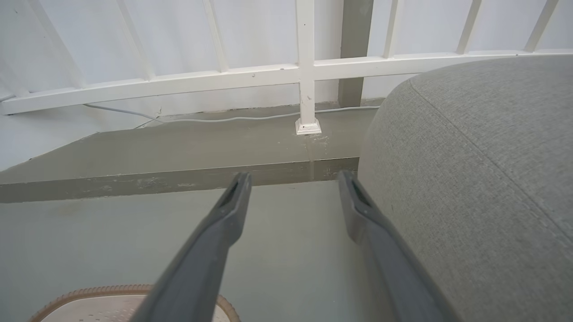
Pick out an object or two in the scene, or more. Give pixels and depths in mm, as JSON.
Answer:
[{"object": "grey upholstered seat", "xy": [469, 179], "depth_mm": 158}]

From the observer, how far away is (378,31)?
659mm

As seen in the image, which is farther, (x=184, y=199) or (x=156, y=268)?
(x=184, y=199)

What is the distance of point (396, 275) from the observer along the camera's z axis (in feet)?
0.197

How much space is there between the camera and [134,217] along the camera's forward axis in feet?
1.786

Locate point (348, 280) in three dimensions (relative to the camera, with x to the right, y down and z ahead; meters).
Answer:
(0.110, 0.212, 0.386)

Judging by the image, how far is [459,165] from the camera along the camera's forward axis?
169 millimetres

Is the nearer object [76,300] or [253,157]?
[76,300]

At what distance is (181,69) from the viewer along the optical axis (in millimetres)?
761

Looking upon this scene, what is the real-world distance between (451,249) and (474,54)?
0.586 m

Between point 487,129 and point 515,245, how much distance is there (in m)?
0.089

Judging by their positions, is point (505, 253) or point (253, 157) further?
point (253, 157)

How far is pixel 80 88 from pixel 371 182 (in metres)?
0.737

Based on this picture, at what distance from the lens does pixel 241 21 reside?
0.677 m

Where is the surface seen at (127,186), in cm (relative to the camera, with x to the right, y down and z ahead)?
(-42.4, 6.9, 58.1)

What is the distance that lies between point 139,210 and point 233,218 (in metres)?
0.608

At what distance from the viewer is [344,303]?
1.173ft

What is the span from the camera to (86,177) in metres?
0.566
